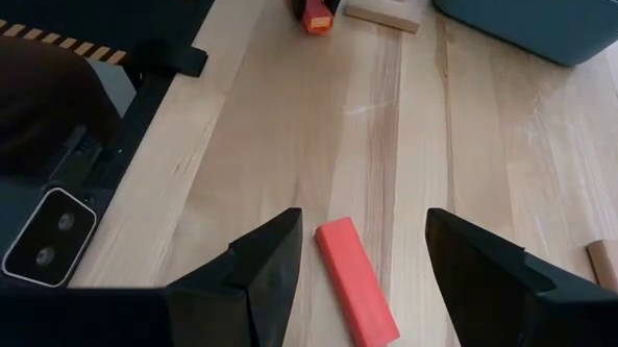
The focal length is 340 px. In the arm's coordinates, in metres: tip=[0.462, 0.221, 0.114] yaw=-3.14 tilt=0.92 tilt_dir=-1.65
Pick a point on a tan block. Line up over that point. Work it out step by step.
Tan block: pixel (385, 16)
Spot straight below the gripper: (333, 285)
Offset right in the picture: about 0.049 m
Offset up in the picture: about 0.254 m
Picture right, in the arm's axes = (cos(yaw), sin(yaw)) = (cos(-3.14), sin(-3.14)) = (-1.000, -0.002)
Picture up, in the arm's axes = (-sin(yaw), cos(yaw)) = (0.002, -1.000)
Move = offset right * picture right + offset up * picture up = 0.049 * (-1.000, -0.002) + 0.254 * (0.002, -1.000) = (-0.048, -0.254) m
Target = tip + move = (0.462, 0.221) + (-0.048, -0.254) = (0.414, -0.033) m
Length of the move = sqrt((-0.048)^2 + (-0.254)^2) = 0.258 m
Lined up before moving (within 0.02 m)? 0.258 >= 0.02, so no
